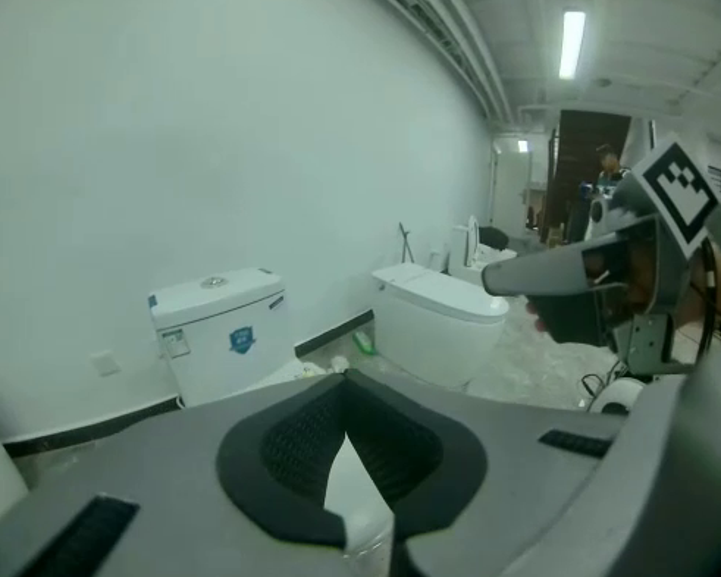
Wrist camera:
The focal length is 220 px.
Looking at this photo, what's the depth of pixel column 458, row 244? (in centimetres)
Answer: 178.0
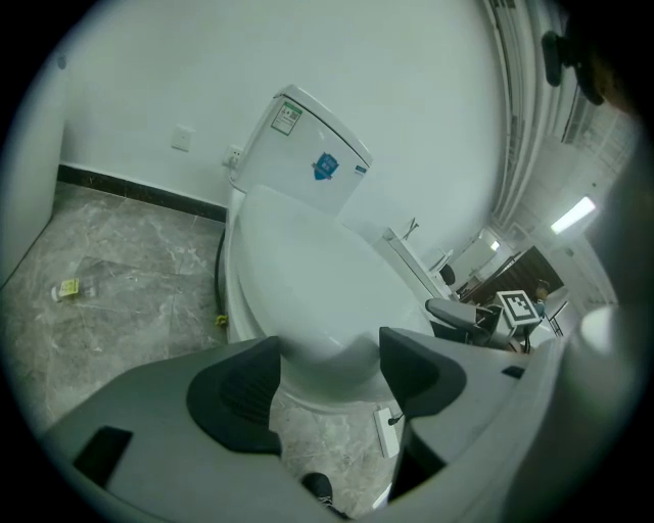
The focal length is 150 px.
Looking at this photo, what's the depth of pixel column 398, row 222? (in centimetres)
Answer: 143.6
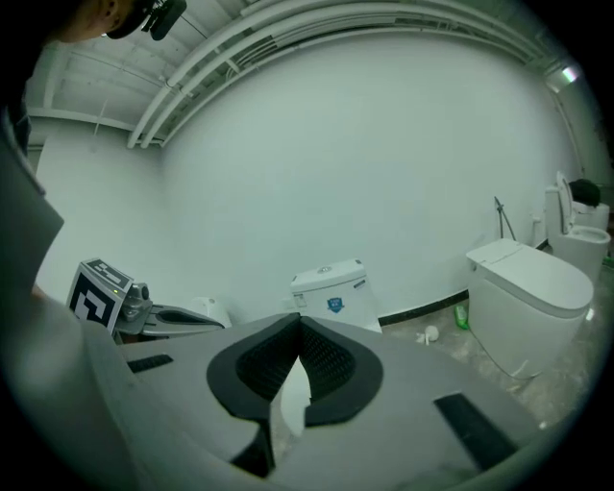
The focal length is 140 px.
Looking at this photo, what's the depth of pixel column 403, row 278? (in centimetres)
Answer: 89.6
